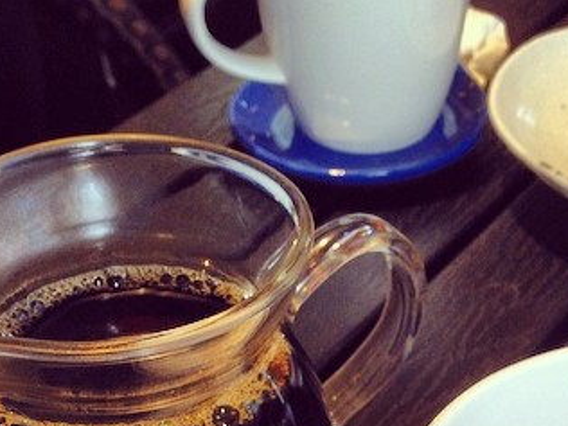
What length does the blue saucer at column 353, row 168 have? Measure in centimetres. 8.8 cm, roughly.
Tell me the distance from the viewpoint to the blue saucer at column 353, row 168. Measure in centimetres. Estimated at 65.3 cm.
How much distance lies between the white ceramic mug at column 349, row 8 and the blue saucer at column 353, row 168, point to point? Measure in centimetres. Straight line: 5.6 cm.
